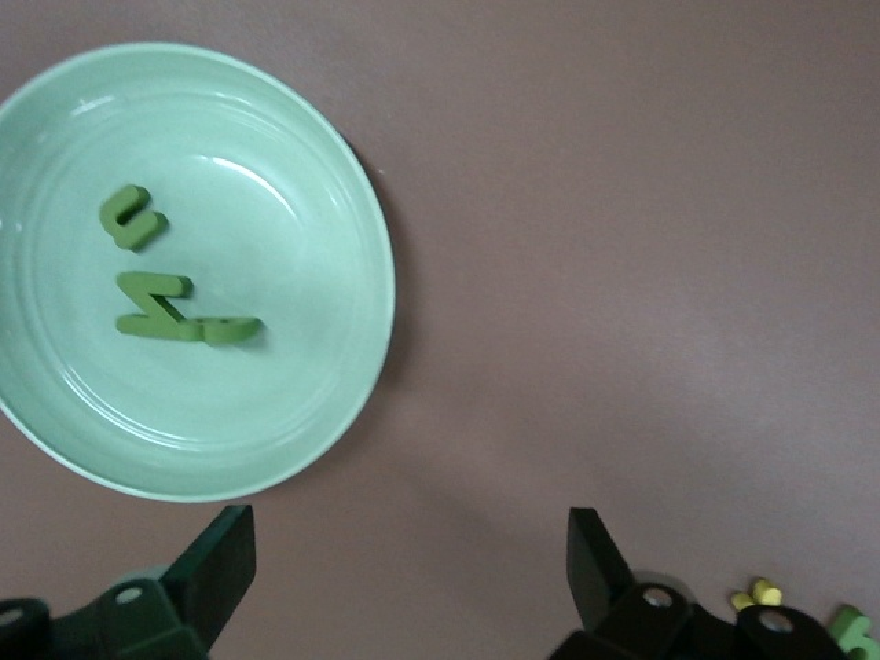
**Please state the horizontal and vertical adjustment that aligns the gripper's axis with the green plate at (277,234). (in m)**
Left 0.068 meters and up 0.102 meters.

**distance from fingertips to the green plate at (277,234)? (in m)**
Approx. 0.153 meters.

